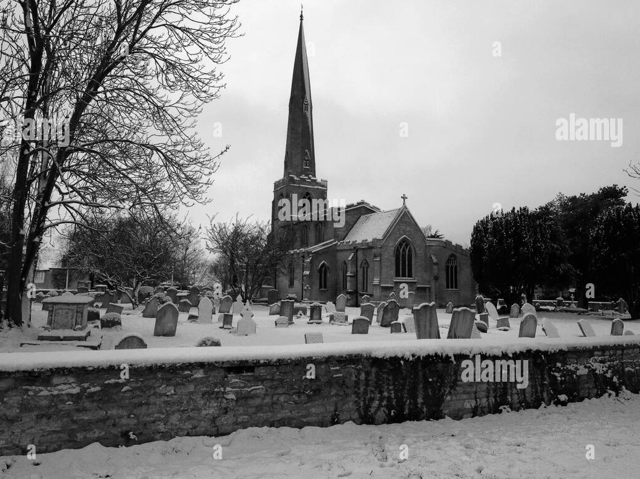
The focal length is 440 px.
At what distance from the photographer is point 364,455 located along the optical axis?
17.3ft

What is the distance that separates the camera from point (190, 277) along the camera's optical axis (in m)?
55.4

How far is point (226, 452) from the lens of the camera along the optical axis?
519 centimetres

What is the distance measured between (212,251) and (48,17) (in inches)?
986

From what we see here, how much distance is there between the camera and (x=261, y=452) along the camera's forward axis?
5.23 meters

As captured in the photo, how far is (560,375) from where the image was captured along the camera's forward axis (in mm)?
7475

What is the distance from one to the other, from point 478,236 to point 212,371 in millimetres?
28118

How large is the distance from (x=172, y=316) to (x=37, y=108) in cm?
600

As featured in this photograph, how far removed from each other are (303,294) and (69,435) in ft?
102

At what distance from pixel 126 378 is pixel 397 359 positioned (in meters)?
3.66

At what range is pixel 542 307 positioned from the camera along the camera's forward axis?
33.1m

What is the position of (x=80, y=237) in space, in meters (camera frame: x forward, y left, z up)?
(13.22, 7.37, 0.07)

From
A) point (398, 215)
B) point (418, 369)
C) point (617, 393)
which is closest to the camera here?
point (418, 369)

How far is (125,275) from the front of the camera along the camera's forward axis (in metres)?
25.5

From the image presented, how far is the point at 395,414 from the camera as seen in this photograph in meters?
6.31

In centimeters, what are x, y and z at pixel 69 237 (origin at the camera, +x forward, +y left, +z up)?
(1336, 779, 6)

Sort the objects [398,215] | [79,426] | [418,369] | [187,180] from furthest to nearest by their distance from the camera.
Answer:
1. [398,215]
2. [187,180]
3. [418,369]
4. [79,426]

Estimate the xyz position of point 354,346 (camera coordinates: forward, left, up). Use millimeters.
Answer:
(6424, -509, -1584)

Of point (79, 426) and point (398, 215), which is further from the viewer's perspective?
point (398, 215)

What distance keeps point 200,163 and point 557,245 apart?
2642 centimetres

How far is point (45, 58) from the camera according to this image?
10.9m

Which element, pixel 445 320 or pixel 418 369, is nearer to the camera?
pixel 418 369

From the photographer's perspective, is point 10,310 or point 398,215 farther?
point 398,215
